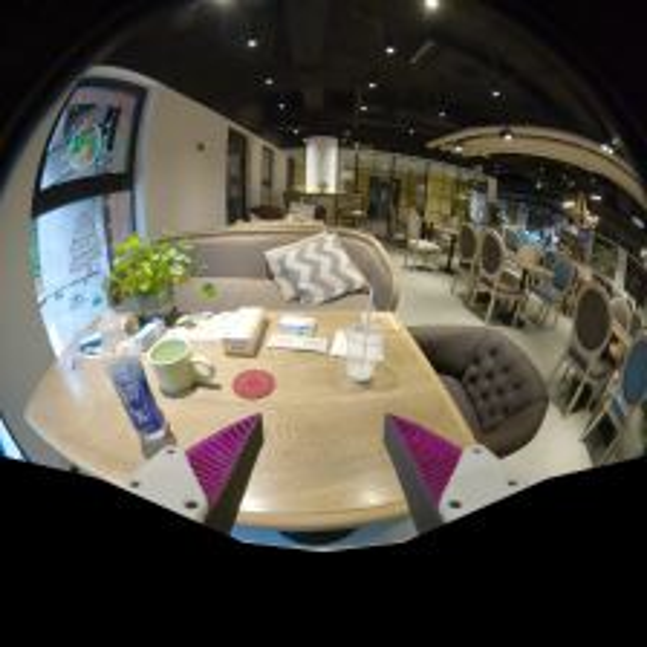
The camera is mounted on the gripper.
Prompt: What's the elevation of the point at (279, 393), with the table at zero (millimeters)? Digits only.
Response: 0

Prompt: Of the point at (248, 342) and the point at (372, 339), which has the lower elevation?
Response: point at (248, 342)

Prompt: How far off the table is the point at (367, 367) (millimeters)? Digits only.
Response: 39

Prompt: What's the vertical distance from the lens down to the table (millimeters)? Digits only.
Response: 366

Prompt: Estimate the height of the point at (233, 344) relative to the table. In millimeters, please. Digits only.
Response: 32

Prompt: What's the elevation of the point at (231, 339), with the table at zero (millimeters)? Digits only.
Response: 45

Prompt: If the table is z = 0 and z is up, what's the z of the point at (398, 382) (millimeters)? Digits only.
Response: 0

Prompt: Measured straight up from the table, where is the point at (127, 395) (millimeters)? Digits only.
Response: 112

